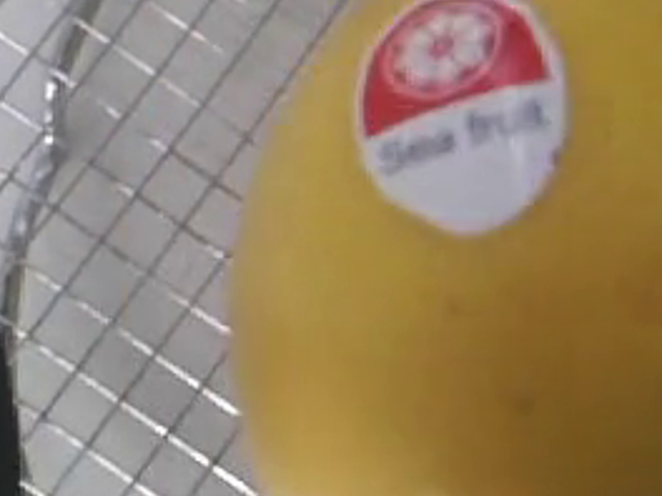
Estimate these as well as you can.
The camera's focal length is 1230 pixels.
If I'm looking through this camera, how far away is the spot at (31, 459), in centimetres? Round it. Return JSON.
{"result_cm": 17}
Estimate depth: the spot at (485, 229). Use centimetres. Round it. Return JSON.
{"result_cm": 9}
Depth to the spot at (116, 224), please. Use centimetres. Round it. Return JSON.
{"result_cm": 17}
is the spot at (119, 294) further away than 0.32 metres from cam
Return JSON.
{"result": false}
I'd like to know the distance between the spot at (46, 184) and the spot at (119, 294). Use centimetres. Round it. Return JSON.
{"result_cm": 2}
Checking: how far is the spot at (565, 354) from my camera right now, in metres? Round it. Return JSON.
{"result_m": 0.09}
